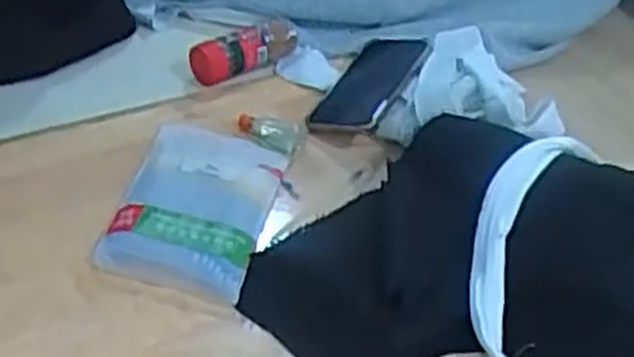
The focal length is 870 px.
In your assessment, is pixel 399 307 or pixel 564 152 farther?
pixel 564 152

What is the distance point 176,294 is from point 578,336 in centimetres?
28.3

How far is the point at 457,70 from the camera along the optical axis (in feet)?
2.624

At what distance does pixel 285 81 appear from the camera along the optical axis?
858mm

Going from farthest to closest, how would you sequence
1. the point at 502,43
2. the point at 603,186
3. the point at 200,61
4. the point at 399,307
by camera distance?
the point at 502,43 > the point at 200,61 > the point at 603,186 > the point at 399,307

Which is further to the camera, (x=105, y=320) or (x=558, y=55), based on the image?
(x=558, y=55)

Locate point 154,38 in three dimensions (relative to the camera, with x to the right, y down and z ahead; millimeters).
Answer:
(-168, -145, 899)

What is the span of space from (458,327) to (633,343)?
0.375 feet

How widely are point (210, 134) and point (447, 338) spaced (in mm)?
282

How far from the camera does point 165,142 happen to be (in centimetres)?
74.8

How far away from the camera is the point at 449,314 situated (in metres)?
0.607

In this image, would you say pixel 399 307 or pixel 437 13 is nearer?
pixel 399 307

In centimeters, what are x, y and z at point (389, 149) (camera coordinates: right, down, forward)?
(6.5, -2.6, 78.6)

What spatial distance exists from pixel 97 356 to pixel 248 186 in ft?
0.636

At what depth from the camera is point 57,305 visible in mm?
615

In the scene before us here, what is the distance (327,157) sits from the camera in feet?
2.547

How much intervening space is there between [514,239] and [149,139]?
0.321m

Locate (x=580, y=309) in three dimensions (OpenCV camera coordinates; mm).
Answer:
(178, 89, 599)

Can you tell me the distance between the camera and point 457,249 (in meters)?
0.630

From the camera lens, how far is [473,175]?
686mm

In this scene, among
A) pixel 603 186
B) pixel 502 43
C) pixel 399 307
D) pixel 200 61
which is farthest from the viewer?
pixel 502 43

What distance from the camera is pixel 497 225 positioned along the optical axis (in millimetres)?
647

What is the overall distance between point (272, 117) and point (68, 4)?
221 mm
